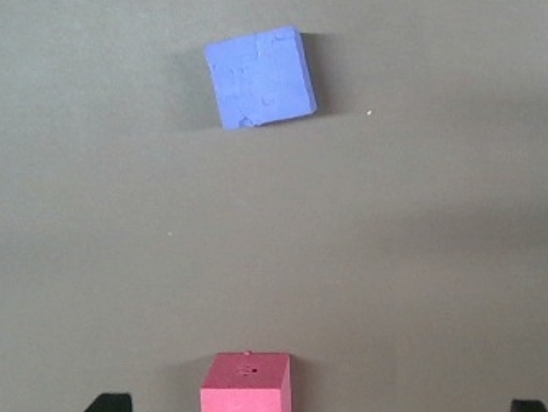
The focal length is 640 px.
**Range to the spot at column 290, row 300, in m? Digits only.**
0.522

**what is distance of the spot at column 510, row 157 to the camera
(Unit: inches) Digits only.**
18.7

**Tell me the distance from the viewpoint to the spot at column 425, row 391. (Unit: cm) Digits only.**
52.5

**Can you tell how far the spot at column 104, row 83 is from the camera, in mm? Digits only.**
503

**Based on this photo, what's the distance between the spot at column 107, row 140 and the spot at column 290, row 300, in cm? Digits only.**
19.0

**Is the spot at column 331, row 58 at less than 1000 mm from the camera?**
Yes

